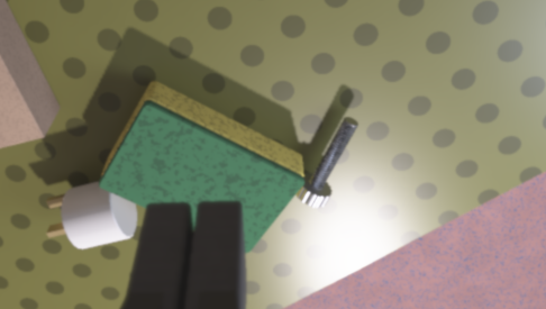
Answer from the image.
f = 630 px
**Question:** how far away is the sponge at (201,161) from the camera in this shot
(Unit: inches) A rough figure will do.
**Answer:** 15

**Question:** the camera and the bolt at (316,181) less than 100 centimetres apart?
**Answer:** yes

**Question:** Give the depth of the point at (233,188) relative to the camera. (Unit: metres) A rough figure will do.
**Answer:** 0.40

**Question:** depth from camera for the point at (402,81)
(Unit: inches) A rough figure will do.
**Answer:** 15

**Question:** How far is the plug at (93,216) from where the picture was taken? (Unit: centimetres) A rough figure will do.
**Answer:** 40

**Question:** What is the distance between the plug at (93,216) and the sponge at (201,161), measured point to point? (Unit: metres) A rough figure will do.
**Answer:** 0.08

